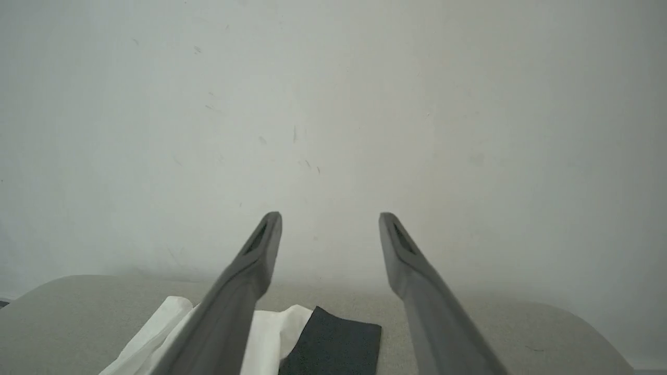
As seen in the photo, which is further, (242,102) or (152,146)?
(152,146)

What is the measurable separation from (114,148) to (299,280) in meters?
0.483

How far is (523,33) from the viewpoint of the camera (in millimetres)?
320

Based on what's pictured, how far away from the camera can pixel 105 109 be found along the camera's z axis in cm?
49.1

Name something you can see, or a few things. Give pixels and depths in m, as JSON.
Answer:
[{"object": "garment", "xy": [323, 338], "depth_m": 0.344}]

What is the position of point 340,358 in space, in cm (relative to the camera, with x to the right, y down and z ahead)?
(1.2, 21.5, 31.9)

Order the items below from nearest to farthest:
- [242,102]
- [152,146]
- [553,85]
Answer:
[553,85]
[242,102]
[152,146]

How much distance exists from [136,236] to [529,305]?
0.843m

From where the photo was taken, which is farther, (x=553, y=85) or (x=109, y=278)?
(x=109, y=278)

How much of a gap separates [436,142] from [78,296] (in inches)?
28.33

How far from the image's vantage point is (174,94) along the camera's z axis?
448 millimetres

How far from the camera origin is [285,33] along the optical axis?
1.224 ft

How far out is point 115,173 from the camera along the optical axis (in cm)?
56.0

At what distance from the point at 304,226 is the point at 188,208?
0.860 feet

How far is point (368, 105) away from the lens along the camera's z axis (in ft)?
1.295

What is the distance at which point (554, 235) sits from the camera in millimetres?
429

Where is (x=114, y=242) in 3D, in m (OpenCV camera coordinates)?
(-0.574, 0.150, 0.672)

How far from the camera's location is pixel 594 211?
1.307 ft
